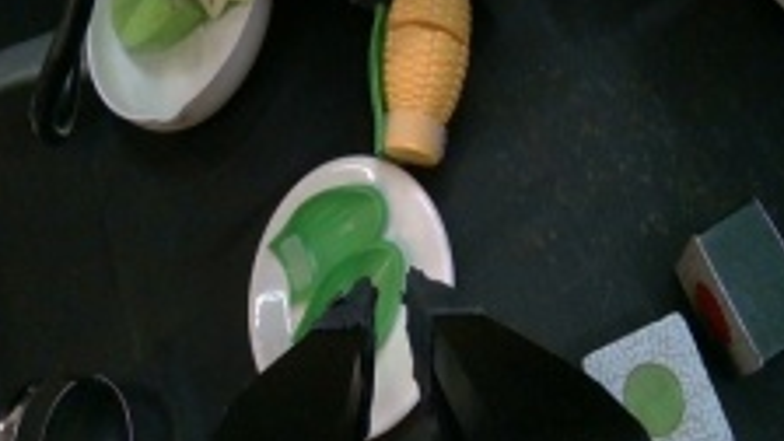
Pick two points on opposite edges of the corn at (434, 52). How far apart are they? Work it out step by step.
Actual size ≈ 3.4 cm
Edge pixels: (386, 52), (467, 52)
Apparent size = 467 − 386 = 81 px
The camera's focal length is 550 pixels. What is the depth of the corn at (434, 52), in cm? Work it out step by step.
Depth = focal length × actual size / apparent size = 550 × 3.4 / 81 = 23.1 cm
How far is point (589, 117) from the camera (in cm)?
22.4
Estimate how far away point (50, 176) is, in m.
0.332
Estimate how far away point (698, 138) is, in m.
0.208
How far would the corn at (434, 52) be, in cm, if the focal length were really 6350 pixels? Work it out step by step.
Depth = focal length × actual size / apparent size = 6350 × 3.4 / 81 = 266.5 cm
